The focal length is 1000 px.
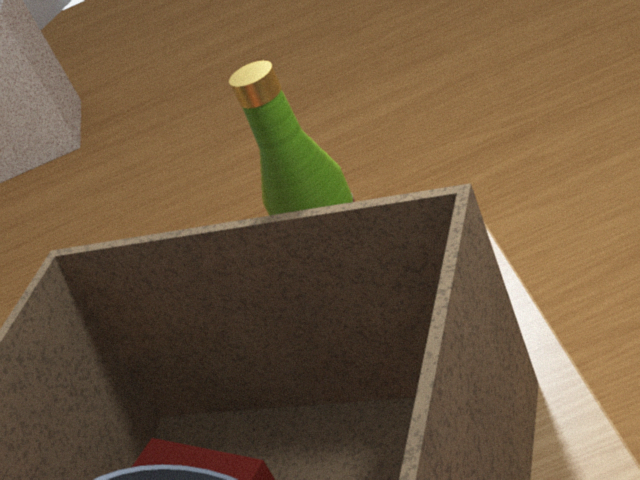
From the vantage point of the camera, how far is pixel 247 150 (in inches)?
120.58

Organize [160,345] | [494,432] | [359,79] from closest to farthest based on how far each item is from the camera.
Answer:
1. [494,432]
2. [160,345]
3. [359,79]

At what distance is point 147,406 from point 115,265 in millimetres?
138

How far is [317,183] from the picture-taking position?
679 millimetres

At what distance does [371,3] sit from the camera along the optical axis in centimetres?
358.3

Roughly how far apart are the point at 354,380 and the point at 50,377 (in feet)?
0.68

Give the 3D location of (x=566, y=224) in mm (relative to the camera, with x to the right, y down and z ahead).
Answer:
(553, -35, 2250)

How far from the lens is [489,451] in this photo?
0.54m

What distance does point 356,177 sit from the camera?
2.72 m

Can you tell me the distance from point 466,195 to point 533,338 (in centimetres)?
17.8

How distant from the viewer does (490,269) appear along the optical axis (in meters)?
0.59

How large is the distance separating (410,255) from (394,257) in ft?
0.03

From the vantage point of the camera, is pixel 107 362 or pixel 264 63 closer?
pixel 264 63

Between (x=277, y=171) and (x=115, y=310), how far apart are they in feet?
0.51

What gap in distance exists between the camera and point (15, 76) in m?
3.34

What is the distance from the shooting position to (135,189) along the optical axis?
3129 millimetres

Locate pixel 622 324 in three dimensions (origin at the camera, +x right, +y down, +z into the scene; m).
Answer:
(0.590, 0.165, 1.956)

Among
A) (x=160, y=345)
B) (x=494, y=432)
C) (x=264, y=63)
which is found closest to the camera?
(x=494, y=432)

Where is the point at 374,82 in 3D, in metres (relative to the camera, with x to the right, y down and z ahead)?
(0.169, -0.488, 3.108)

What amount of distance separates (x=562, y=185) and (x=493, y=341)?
6.105 ft

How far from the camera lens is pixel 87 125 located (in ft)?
11.98

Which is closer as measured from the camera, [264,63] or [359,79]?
[264,63]
